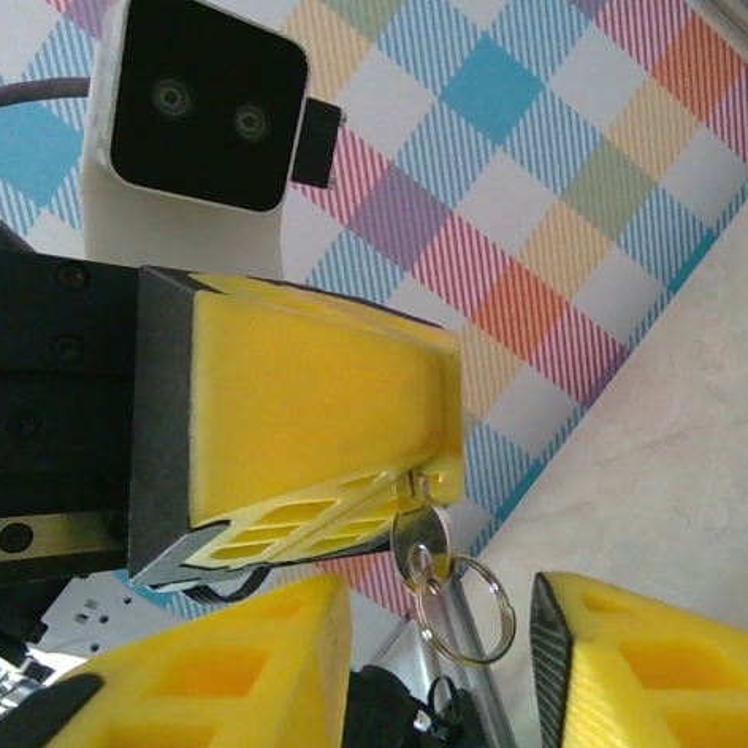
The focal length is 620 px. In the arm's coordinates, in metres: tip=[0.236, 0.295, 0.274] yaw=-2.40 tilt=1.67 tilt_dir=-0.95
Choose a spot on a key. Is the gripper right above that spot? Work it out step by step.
Key: pixel (423, 538)
Spot straight below the gripper: (441, 604)
Gap right in the image ~ 0.000 m
Gap up in the image ~ 0.013 m
Image right, in the arm's axes = (cos(yaw), sin(yaw)) = (cos(-2.40), sin(-2.40)) = (-0.737, -0.675)
Image up, in the arm's axes = (-sin(yaw), cos(yaw)) = (0.675, -0.737)
Move = gap right * image right + gap up * image up = 0.000 * (-0.737, -0.675) + 0.013 * (0.675, -0.737) = (0.009, -0.010) m
Target = tip + move = (0.236, 0.295) + (0.009, -0.010) = (0.245, 0.285) m
Distance to move = sqrt(0.009**2 + (-0.010)**2) = 0.013 m
Lined up (within 0.02 m)? 0.013 < 0.02, so yes
